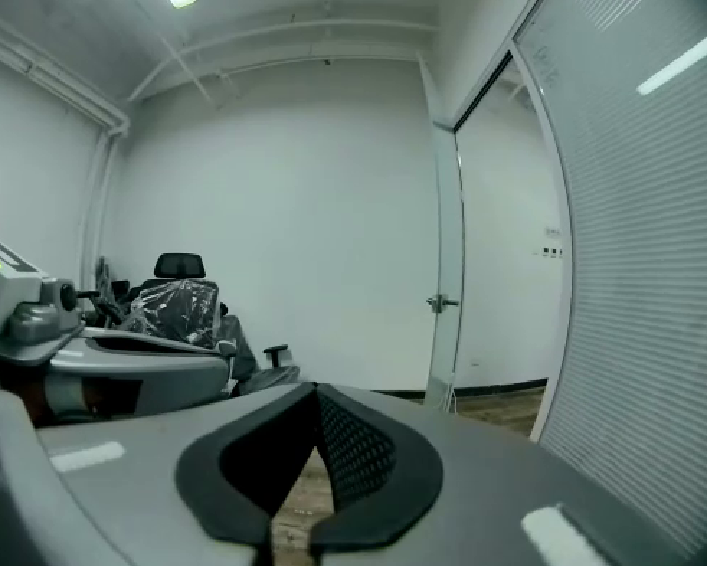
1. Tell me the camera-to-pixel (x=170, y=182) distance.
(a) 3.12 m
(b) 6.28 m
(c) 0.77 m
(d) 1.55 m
d
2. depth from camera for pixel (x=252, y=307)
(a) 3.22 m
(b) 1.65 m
b
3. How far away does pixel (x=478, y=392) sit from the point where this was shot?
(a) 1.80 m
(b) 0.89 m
a
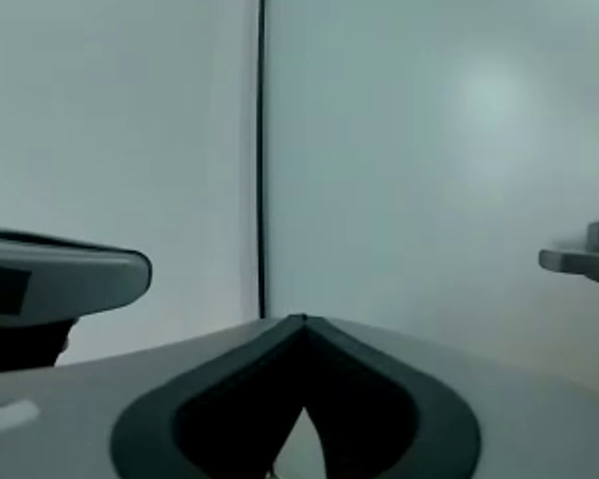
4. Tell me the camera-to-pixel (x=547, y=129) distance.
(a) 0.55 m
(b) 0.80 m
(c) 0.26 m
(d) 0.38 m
c
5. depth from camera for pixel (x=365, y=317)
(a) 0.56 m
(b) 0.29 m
a
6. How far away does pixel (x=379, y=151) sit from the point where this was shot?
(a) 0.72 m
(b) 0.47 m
b
